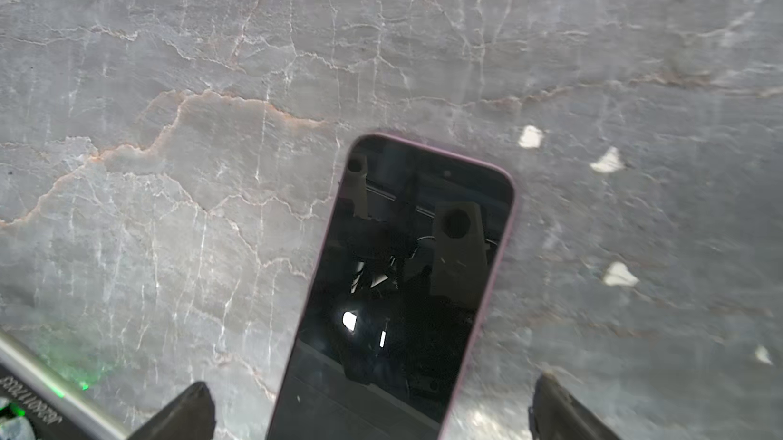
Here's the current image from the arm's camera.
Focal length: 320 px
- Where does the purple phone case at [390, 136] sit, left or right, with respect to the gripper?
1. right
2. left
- 1
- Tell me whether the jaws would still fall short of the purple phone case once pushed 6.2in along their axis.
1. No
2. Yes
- 1
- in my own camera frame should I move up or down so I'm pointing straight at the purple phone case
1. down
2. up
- 2
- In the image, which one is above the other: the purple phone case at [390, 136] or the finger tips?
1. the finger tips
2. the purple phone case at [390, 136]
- 2
